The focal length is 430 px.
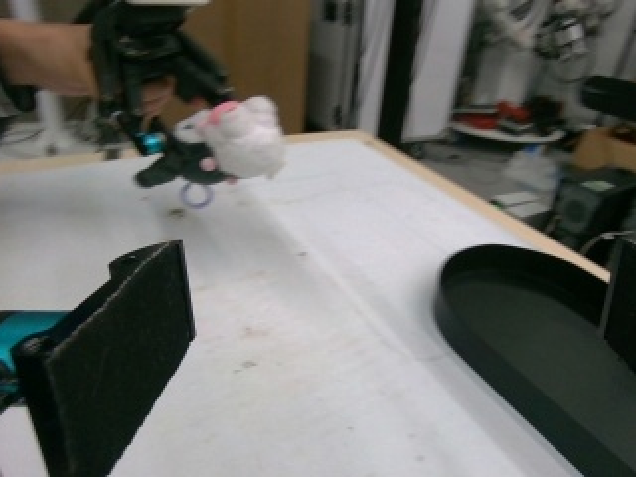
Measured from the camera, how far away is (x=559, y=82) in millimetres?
3094

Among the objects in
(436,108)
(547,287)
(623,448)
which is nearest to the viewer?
(623,448)

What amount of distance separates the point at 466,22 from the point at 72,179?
235.0cm

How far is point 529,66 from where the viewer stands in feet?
9.237

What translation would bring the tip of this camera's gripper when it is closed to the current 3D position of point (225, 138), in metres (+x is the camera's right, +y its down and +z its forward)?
(-0.079, -0.074, 0.187)

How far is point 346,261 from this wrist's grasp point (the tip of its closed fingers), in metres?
0.310

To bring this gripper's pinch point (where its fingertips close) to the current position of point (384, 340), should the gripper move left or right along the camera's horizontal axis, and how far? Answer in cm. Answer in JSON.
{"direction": "right", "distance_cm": 3.4}

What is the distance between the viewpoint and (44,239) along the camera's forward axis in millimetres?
425

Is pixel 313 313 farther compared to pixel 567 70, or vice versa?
pixel 567 70

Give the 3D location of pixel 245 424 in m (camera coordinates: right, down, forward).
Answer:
(-0.043, 0.112, 0.264)

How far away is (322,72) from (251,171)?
2.211 m

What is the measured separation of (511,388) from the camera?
277mm

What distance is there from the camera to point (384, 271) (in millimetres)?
409

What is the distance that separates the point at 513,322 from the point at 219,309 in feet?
0.798

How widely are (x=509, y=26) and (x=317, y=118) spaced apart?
1.262 meters

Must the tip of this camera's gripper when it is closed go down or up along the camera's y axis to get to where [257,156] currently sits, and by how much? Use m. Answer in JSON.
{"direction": "up", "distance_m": 0.063}

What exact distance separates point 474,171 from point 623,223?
3.422 ft

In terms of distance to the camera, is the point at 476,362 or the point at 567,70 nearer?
the point at 476,362

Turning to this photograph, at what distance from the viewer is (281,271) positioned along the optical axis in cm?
40.0

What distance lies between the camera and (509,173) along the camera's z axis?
2484 mm

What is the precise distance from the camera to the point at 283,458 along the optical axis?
0.246m

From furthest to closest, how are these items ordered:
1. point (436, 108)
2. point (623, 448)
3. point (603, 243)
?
point (436, 108) > point (603, 243) > point (623, 448)

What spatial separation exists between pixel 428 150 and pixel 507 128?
550mm

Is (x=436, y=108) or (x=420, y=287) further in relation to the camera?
(x=436, y=108)

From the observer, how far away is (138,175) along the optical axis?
14.08 inches

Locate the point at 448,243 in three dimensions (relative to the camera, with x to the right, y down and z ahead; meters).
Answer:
(0.143, 0.005, 0.463)

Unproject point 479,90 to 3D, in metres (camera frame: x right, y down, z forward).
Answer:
(1.140, -1.042, 2.949)
